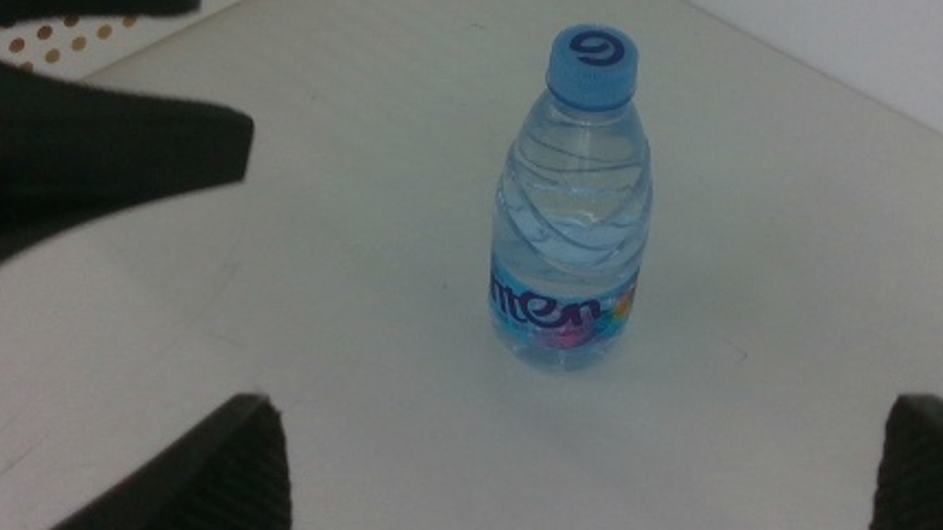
The depth of the blue cap is 330 mm.
Relative to my fingers, the blue cap is on my right.
The forward distance from the fingertips along the gripper's axis to the bottle is 238 mm.
